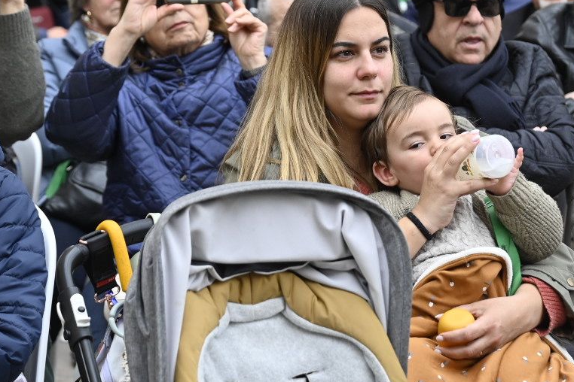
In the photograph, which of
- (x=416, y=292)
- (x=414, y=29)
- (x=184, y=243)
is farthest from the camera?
(x=414, y=29)

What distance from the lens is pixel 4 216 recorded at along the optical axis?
27.9 feet

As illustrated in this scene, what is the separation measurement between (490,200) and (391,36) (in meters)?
0.61

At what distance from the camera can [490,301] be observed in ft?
28.2

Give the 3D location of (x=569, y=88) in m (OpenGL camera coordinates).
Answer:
(1.17, 0.42, -13.00)

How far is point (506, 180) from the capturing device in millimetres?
8642

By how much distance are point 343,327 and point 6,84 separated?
3.50m

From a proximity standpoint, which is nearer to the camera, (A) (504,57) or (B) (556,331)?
(B) (556,331)

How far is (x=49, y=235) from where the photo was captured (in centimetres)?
902

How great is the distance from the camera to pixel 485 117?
10.6m

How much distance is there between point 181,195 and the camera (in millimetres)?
10706

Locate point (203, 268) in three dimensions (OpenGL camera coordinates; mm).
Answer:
(-187, -175, -7103)

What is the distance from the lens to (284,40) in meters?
9.11

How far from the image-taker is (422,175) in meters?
8.82

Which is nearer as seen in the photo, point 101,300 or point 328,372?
point 328,372

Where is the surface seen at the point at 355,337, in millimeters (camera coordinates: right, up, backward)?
(158, -336, -7251)

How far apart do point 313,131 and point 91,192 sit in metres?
3.39

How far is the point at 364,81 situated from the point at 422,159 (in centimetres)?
31

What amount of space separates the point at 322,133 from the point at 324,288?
160 cm

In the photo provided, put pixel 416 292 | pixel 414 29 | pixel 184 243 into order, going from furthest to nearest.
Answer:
pixel 414 29, pixel 416 292, pixel 184 243

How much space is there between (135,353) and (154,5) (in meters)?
3.57

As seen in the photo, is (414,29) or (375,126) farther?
(414,29)

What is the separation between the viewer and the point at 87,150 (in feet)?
34.5
